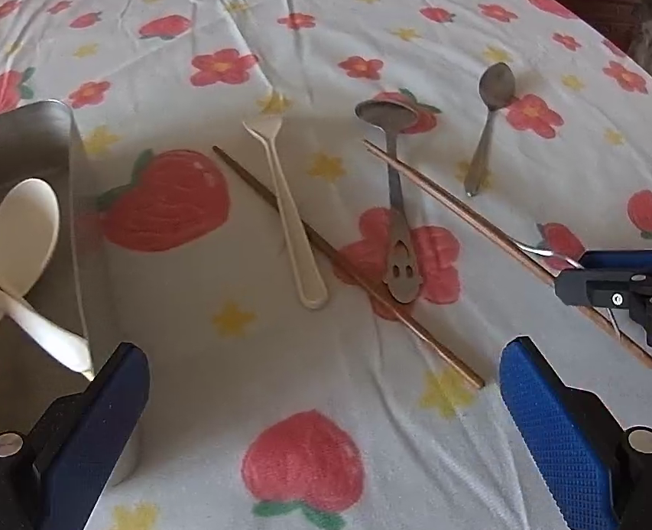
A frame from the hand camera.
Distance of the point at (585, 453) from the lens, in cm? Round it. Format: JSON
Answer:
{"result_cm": 7}
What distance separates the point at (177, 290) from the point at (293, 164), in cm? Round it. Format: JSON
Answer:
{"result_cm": 11}
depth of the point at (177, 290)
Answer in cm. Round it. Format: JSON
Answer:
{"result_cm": 23}
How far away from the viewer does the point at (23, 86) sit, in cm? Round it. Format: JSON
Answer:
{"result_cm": 32}
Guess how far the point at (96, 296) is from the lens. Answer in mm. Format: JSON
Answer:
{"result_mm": 185}
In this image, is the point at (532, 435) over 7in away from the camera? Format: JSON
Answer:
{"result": false}
